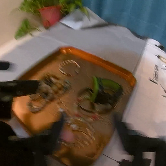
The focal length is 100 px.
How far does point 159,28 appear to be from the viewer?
0.365 metres

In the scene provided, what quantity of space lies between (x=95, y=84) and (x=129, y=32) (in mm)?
508

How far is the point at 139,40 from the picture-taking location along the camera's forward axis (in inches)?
17.59

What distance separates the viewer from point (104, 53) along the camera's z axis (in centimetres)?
31.9

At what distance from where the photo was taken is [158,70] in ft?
0.898

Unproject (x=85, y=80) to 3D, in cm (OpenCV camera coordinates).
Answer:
(0.5, -0.5, 23.1)

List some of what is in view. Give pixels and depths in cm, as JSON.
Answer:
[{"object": "tray", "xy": [97, 58], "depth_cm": 27.4}]

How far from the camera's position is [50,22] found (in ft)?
1.539

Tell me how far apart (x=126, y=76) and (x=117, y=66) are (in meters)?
0.036

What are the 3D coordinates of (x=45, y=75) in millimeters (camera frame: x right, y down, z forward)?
(-94, -19, 232)

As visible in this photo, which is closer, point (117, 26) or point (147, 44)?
point (147, 44)

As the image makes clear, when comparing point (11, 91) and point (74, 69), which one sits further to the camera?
point (74, 69)

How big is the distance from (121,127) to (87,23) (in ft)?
1.755

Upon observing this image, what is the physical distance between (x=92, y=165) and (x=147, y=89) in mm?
215

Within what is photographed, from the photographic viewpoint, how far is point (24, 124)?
15.5 cm

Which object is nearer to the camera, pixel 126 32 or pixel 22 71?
pixel 22 71

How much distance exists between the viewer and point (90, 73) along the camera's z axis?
0.810 ft

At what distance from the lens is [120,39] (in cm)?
41.8
